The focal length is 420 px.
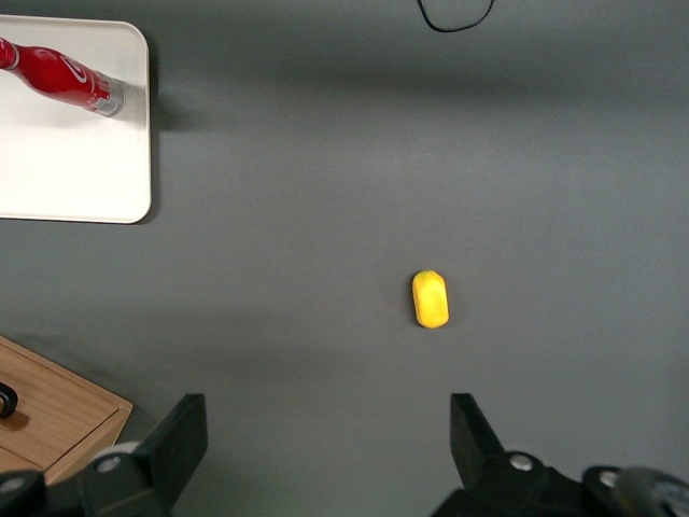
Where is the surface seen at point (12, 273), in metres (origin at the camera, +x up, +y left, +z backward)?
(-0.021, 0.491, -0.597)

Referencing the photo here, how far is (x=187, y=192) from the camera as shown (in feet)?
1.911

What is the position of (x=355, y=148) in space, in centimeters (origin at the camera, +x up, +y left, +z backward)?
(15.3, -0.8, -57.5)

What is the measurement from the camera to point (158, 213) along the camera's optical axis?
23.08 inches

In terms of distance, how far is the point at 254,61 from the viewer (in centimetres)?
55.9

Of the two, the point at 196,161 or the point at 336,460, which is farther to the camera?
the point at 336,460

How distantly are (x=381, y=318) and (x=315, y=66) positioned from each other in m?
0.363

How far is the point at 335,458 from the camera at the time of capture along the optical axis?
638 mm

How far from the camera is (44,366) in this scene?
60.0 cm

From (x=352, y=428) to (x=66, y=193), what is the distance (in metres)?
0.539

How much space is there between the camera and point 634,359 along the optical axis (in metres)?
0.618

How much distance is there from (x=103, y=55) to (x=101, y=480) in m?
0.634

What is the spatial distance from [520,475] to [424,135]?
534 mm

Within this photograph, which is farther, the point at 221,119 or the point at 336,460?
the point at 336,460

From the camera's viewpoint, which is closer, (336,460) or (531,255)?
(531,255)

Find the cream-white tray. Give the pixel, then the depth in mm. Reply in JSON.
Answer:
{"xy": [76, 162], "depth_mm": 576}

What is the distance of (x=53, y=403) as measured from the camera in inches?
21.52

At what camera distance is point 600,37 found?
55.6 centimetres
